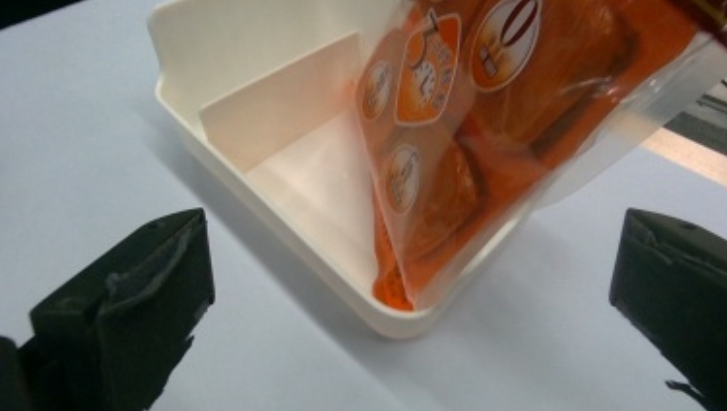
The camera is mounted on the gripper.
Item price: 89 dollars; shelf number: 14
### what depth is the spot at pixel (439,334) at
about 22.2 centimetres

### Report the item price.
The item price is 89 dollars.

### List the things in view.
White tray, orange plastic package, black gripper fingers

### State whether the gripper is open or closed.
The gripper is open.

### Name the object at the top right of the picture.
It is a clear and orange plastic food package.

### Find the distance between the bag seen at (487,113) and the camera.
about 16.3 centimetres

